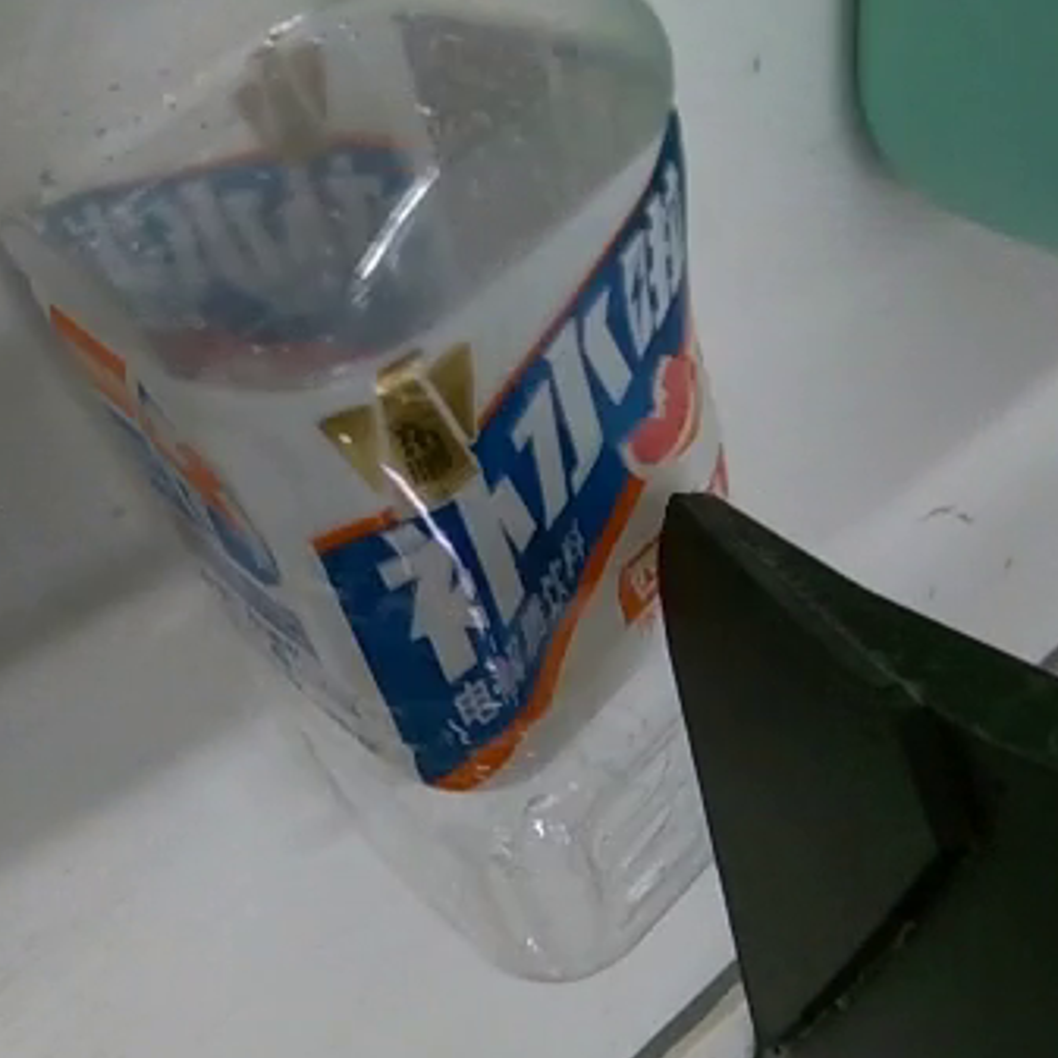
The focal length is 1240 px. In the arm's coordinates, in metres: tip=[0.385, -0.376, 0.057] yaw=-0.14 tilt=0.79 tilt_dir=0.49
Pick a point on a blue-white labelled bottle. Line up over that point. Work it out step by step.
Blue-white labelled bottle: pixel (378, 400)
Going straight down, the gripper lands at: (308, 517)
Gap right in the image ≈ -0.009 m, after correcting for the viewing angle (in raw pixels, the point is right of the landing spot)
Gap up in the image ≈ 0.029 m
Image right, in the arm's axes = (cos(yaw), sin(yaw)) = (cos(-0.14), sin(-0.14)) = (0.990, -0.140)
Image up, in the arm's axes = (-sin(yaw), cos(yaw)) = (0.140, 0.990)
Move = gap right × image right + gap up × image up = -0.009 × (0.990, -0.140) + 0.029 × (0.140, 0.990) = (-0.005, 0.030) m
Goal = tip + move = (0.385, -0.376) + (-0.005, 0.030) = (0.380, -0.346) m
Distance to move = √((-0.005)² + 0.030²) = 0.030 m
Lined up before moving (within 0.02 m)? 0.030 ≥ 0.02, so no
